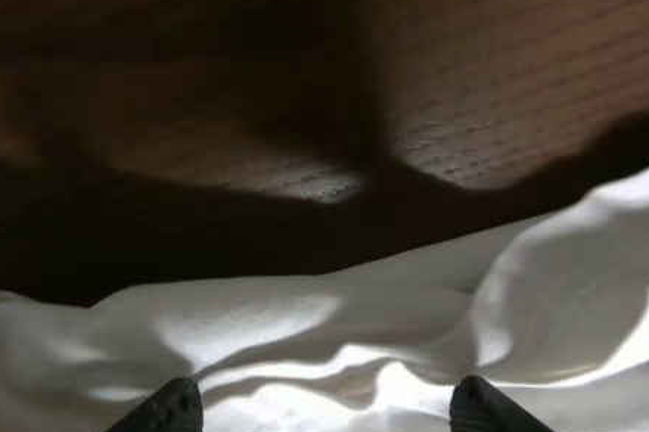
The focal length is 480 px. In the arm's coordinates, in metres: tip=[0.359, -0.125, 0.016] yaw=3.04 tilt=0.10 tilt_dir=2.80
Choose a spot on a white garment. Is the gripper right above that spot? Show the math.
White garment: at (608, 305)
Spot straight below the gripper: (318, 368)
Offset right in the image: about 0.062 m
Offset up in the image: about 0.014 m
Image right, in the arm's axes = (cos(yaw), sin(yaw)) = (cos(3.04), sin(3.04)) = (-0.995, 0.101)
Image up, in the arm's axes = (-sin(yaw), cos(yaw)) = (-0.101, -0.995)
Move = offset right * image right + offset up * image up = 0.062 * (-0.995, 0.101) + 0.014 * (-0.101, -0.995) = (-0.063, -0.008) m
Target = tip + move = (0.359, -0.125) + (-0.063, -0.008) = (0.296, -0.133) m
Length of the move = sqrt((-0.063)^2 + (-0.008)^2) = 0.064 m
Lined up (within 0.02 m)? 0.064 >= 0.02, so no
